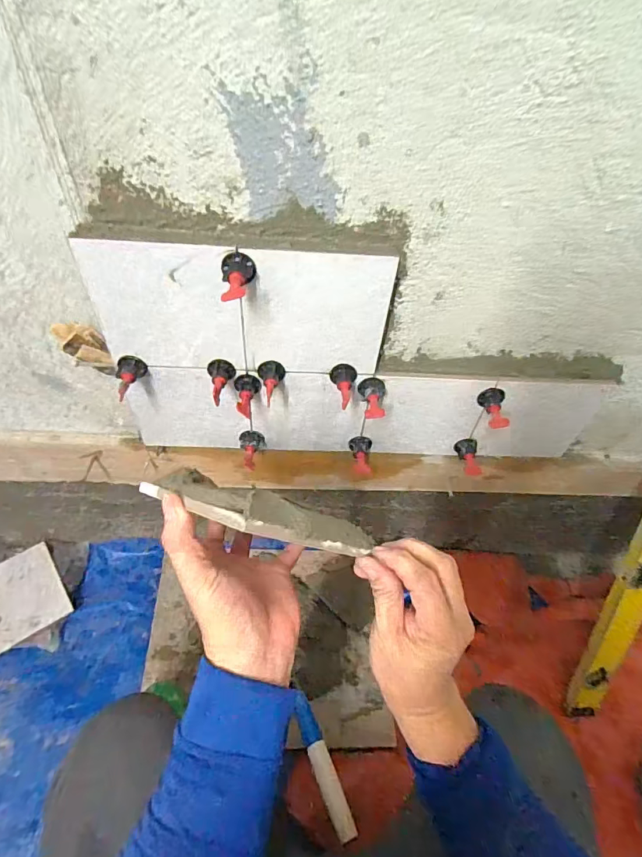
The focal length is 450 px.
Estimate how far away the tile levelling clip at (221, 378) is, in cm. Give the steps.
Opposite edges: (210, 361), (219, 404)
Actual span ≈ 4.9 cm
Span in pixels = √((219 - 210)² + (404 - 361)²) = 44 px
Distance = focal length × actual span / span in pixels = 450 × 4.9 / 44 = 50.1 cm
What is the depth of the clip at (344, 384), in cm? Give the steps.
Opposite edges: (332, 367), (347, 405)
Actual span ≈ 4.7 cm
Span in pixels = √((347 - 332)² + (405 - 367)²) = 41 px
Distance = focal length × actual span / span in pixels = 450 × 4.7 / 41 = 51.6 cm
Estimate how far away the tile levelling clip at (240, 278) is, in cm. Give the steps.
Opposite edges: (238, 250), (238, 299)
Actual span ≈ 4.5 cm
Span in pixels = 299 - 250 = 49 px
Distance = focal length × actual span / span in pixels = 450 × 4.5 / 49 = 41.3 cm
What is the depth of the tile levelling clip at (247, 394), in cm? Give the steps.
Opposite edges: (252, 374), (239, 413)
Actual span ≈ 4.7 cm
Span in pixels = √((252 - 239)² + (413 - 374)²) = 41 px
Distance = focal length × actual span / span in pixels = 450 × 4.7 / 41 = 51.6 cm
